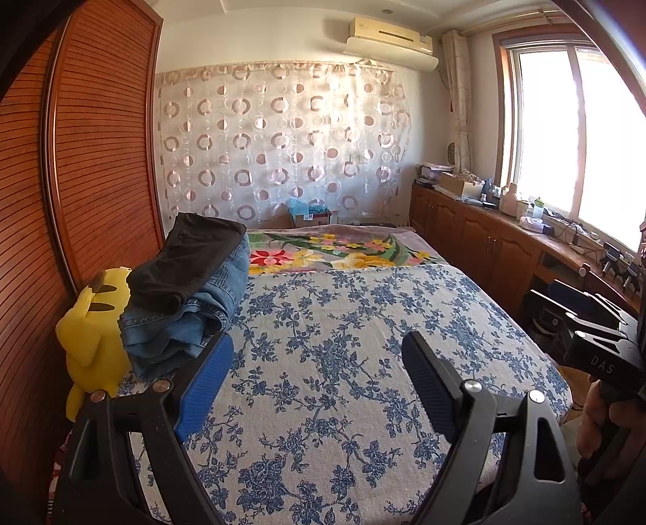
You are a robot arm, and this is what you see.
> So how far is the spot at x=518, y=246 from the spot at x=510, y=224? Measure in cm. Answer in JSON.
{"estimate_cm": 15.2}
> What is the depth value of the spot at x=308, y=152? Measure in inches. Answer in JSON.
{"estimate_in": 77.9}
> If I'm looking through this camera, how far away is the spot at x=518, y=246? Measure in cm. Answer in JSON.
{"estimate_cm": 113.3}
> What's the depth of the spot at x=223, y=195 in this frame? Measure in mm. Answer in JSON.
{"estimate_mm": 2015}
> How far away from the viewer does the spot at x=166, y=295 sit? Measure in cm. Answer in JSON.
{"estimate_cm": 26.4}
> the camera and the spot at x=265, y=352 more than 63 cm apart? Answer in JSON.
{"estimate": false}
